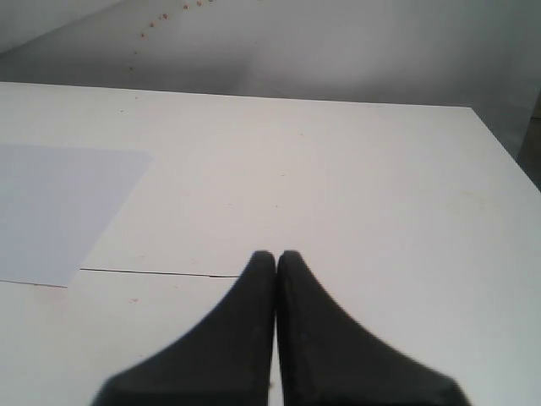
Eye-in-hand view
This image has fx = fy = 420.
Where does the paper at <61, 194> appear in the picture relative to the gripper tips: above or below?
The paper at <61, 194> appears above the gripper tips in the picture.

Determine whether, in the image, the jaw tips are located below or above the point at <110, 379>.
In the image, the jaw tips are above the point at <110, 379>.

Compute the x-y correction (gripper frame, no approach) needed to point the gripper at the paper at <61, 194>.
The gripper should go 21.5cm to the left and 8.7cm down.

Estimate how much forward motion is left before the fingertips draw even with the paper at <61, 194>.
It's 30.8cm.

